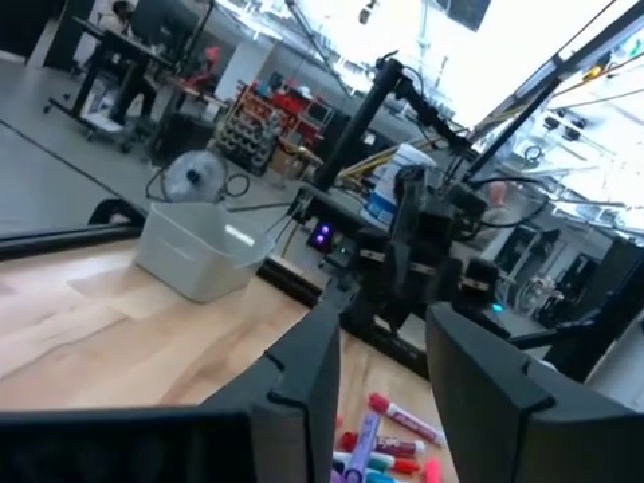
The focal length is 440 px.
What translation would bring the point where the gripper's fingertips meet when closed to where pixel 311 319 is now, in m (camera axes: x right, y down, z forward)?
(-0.019, -0.003, -0.014)

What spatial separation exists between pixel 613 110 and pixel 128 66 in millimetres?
5015

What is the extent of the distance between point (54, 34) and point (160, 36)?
144.7 cm

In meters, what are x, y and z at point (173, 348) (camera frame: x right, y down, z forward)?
(-0.171, 0.124, 0.512)

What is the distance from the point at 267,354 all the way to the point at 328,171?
3.709ft

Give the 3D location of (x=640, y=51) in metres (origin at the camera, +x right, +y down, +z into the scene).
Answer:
(3.057, -1.823, 3.958)

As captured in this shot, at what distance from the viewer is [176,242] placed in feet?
2.030

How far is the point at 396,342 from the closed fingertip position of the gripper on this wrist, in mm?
757

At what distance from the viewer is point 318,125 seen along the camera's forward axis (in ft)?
15.931

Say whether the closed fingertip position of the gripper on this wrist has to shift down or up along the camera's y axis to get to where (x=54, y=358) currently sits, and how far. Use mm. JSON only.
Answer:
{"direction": "down", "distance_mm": 89}

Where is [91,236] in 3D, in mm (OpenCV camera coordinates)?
(-327, -6, 637)

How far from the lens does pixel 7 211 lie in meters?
2.324

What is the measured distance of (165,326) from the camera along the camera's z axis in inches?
21.44

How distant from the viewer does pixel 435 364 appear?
95mm

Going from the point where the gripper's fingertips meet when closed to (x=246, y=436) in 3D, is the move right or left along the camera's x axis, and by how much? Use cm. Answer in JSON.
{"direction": "left", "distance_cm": 2.3}

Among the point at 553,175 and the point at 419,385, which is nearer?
the point at 419,385

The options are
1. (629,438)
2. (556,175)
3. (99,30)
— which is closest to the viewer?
(629,438)

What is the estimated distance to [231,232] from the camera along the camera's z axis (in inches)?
31.72

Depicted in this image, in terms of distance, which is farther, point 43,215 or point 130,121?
point 130,121

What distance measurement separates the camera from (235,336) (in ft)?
1.973

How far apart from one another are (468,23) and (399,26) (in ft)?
2.504

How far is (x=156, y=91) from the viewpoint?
178.52 inches

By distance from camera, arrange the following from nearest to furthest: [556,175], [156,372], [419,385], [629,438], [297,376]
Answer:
[629,438] → [297,376] → [156,372] → [419,385] → [556,175]

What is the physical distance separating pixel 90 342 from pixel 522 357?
18.87 inches

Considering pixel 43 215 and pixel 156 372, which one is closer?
pixel 156 372

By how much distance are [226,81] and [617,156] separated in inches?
171.97

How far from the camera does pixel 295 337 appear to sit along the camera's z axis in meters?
0.085
